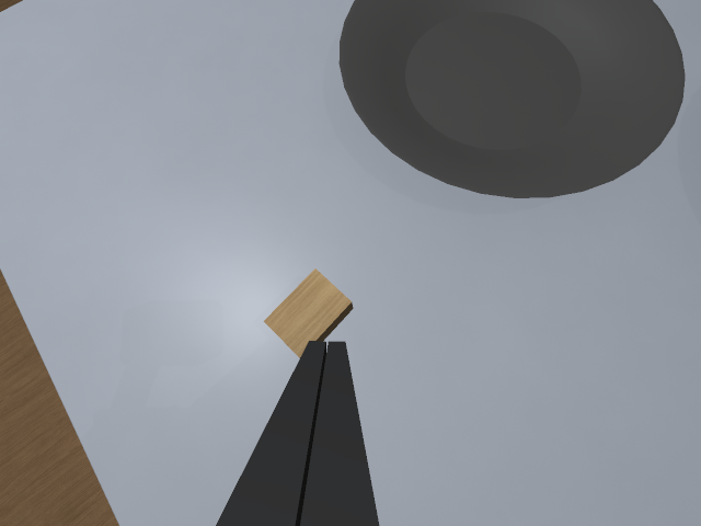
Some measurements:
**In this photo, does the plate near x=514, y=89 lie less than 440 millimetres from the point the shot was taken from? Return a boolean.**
True

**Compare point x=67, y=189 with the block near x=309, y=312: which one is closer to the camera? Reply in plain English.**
From the camera's viewpoint, the closer of point x=67, y=189 and the block near x=309, y=312 is the block near x=309, y=312.

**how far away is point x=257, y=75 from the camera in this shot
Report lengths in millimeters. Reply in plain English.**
As far as I can tell, point x=257, y=75 is 209 millimetres from the camera.

